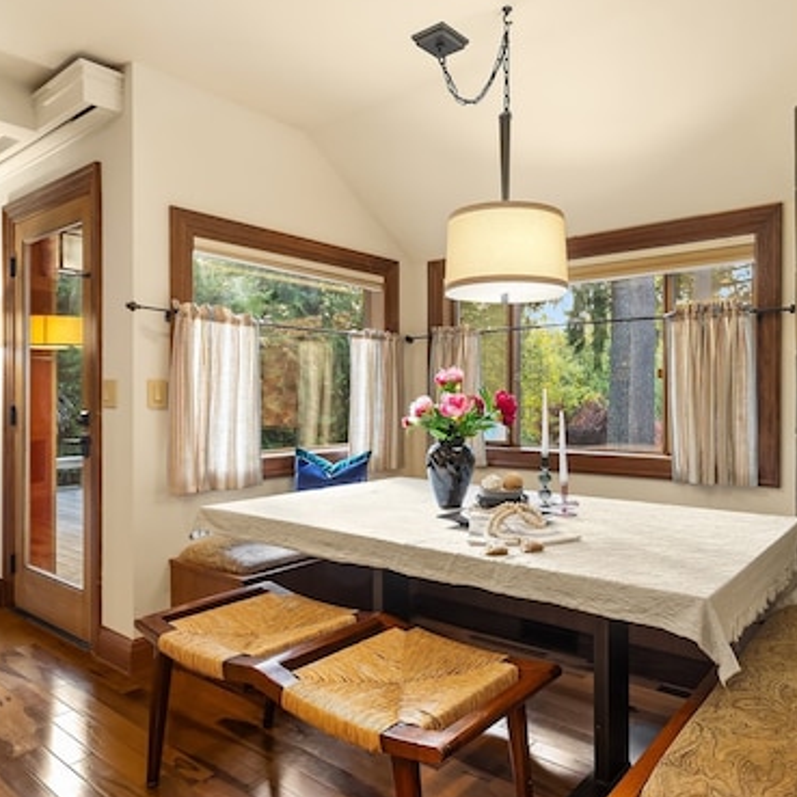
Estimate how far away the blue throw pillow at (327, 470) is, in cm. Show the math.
Edge pixels: (293, 468), (368, 473)
True size: about 39.1 cm
Apparent size = sqrt((368 - 293)^2 + (473 - 468)^2) = 75 px
Focal length: about 660 px
Depth = focal length * true size / apparent size = 660 * 39.1 / 75 = 344.1 cm
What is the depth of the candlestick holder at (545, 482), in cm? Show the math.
Edge pixels: (545, 453), (546, 513)
True size: about 21.7 cm
Apparent size = sqrt((546 - 545)^2 + (513 - 453)^2) = 60 px
Depth = focal length * true size / apparent size = 660 * 21.7 / 60 = 238.7 cm
